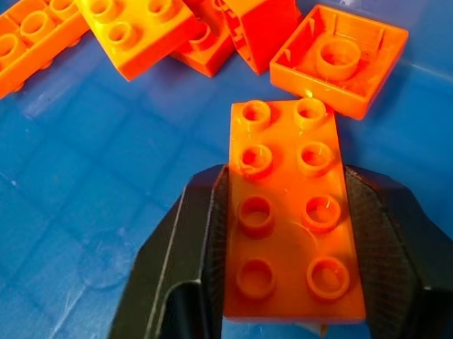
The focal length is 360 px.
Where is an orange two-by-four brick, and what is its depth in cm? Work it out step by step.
Pixel: (289, 217)
Endpoints: (294, 321), (301, 98)
Span in pixels = sqrt((301 - 294)**2 + (321 - 98)**2) = 223 px
Real span ~ 6.1 cm
Distance = focal length * real span / span in pixels = 360 * 6.1 / 223 = 9.8 cm
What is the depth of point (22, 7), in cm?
14.9
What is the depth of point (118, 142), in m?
0.132
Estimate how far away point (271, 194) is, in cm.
9.6
